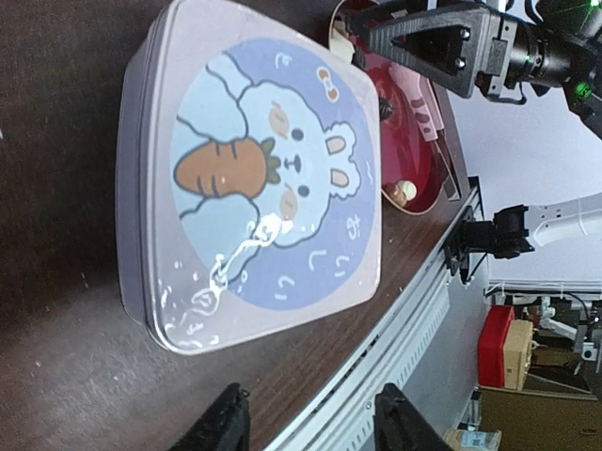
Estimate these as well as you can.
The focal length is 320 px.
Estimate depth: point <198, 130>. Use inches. ~5.2 in.
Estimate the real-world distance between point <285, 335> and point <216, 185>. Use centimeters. ~15.7 cm.
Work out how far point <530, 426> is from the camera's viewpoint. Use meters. ~2.053 m.
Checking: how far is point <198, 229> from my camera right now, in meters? ~0.135 m.
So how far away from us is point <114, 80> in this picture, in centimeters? ~15.6 cm.
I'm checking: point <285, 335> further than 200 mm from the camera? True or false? True.
